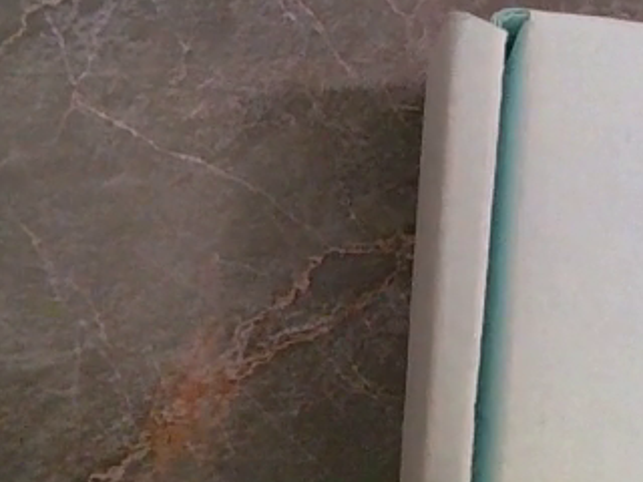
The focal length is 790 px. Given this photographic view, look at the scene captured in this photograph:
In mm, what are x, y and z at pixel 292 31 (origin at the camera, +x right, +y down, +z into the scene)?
(-4, -32, 124)

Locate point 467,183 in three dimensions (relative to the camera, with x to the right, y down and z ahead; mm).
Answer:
(20, -8, 105)

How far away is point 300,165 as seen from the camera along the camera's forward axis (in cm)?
12.4

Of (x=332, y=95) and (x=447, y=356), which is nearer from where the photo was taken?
(x=447, y=356)

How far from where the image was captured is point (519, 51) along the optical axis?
0.392ft

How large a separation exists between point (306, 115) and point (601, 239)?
51 mm

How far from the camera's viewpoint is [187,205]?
11.6 cm

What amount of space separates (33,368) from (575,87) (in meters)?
0.089

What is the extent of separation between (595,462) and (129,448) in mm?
71

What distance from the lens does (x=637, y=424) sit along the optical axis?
124 mm

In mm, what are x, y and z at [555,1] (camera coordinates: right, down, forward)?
(46, -47, 150)

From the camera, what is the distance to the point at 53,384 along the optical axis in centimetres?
10.7

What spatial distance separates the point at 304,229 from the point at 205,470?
0.127 feet

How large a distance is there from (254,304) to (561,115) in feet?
0.183

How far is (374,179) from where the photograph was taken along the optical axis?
131 mm

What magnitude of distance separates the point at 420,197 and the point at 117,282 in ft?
0.160

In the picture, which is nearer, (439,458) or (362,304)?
(439,458)

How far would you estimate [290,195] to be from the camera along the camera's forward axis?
0.123m

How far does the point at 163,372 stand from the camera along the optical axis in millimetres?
114

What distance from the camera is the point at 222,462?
0.387ft
